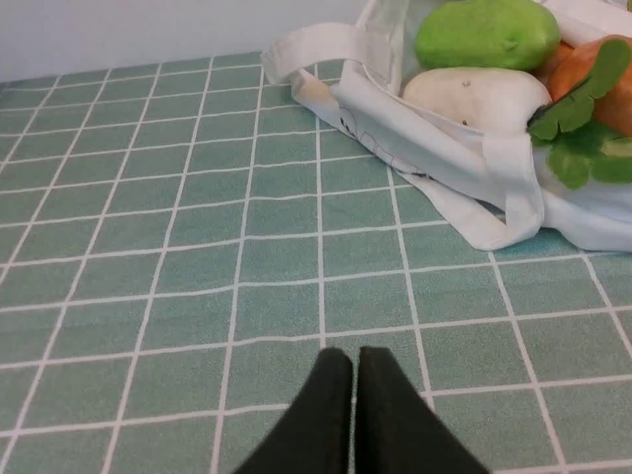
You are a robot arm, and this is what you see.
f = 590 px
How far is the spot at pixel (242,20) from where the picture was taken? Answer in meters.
From the viewpoint of this photo, the spot at pixel (242,20) is 0.532 m away.
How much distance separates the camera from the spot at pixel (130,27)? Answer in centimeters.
Looking through the camera, the spot at pixel (130,27) is about 52.9 cm away.
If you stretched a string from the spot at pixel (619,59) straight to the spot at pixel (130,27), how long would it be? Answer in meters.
The distance separating the spot at pixel (619,59) and the spot at pixel (130,27) is roughly 0.413 m.
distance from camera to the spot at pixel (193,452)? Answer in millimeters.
The estimated depth of the spot at pixel (193,452) from the camera is 259 mm.
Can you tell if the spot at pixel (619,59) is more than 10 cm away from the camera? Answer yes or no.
yes
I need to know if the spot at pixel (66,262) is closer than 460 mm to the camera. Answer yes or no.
yes
